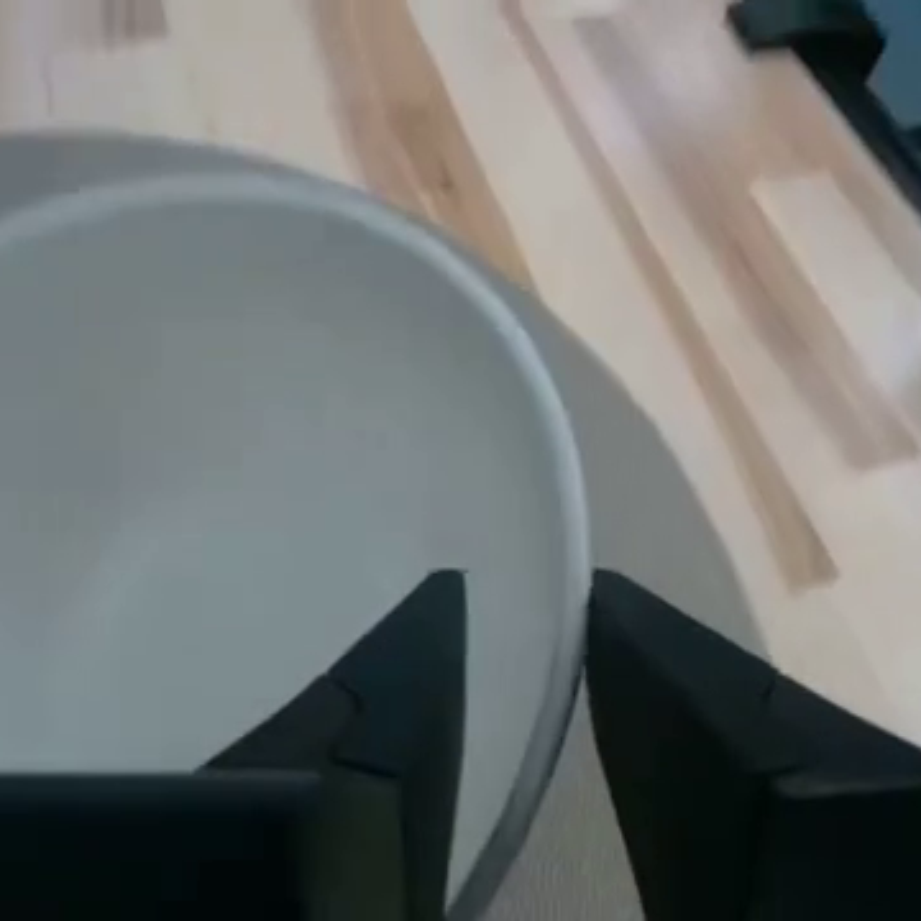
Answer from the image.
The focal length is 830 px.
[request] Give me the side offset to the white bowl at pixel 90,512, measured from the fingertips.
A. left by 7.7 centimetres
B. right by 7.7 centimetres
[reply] A
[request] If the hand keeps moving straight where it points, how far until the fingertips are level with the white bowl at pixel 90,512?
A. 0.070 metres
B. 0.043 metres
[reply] B
